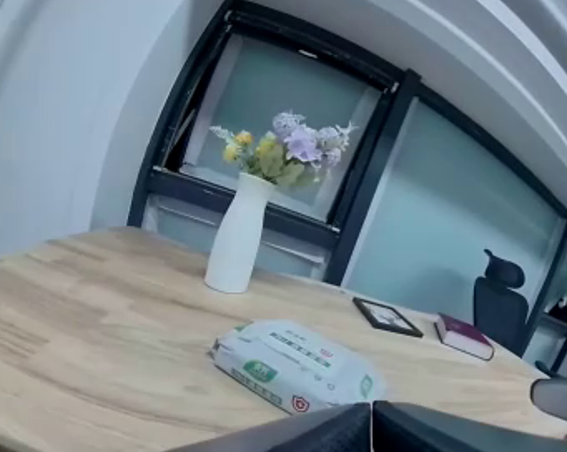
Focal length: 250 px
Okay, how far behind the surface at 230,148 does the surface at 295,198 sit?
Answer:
Estimated 732 millimeters.
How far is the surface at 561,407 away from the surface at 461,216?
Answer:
Close to 1437 millimeters.
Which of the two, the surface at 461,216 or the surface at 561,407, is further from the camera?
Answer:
The farther one is the surface at 461,216.
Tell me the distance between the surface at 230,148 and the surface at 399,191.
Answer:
It's about 937 millimeters.
